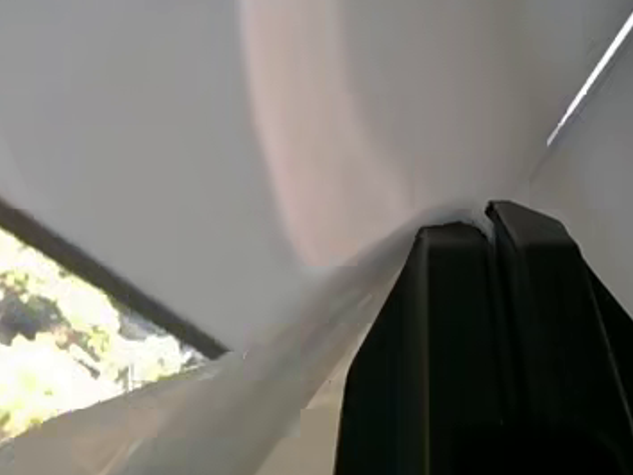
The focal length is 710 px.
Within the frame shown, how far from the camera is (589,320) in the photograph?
2.71 inches

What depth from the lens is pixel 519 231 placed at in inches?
3.21

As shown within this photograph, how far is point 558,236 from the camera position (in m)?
0.081

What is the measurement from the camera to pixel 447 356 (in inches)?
2.67

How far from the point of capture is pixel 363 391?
0.245 feet

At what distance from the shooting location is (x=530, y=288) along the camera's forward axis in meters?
0.071

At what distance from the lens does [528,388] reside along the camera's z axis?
64mm

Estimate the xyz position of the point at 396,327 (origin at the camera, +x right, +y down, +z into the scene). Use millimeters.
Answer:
(9, 10, 77)

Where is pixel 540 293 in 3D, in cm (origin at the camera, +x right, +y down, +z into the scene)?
(2.3, 0.6, 7.1)

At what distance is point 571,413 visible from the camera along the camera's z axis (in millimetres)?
61

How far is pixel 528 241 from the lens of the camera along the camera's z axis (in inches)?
3.09

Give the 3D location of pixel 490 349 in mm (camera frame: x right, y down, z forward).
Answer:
(17, 11, 69)
